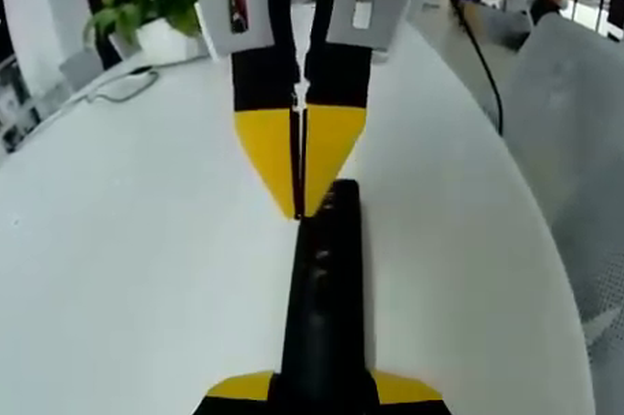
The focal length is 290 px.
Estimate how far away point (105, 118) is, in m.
0.379
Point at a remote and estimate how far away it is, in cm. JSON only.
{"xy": [322, 313], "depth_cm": 13.1}
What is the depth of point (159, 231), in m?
0.190
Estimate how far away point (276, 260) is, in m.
0.168
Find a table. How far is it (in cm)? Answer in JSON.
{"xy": [93, 285], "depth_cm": 15.9}
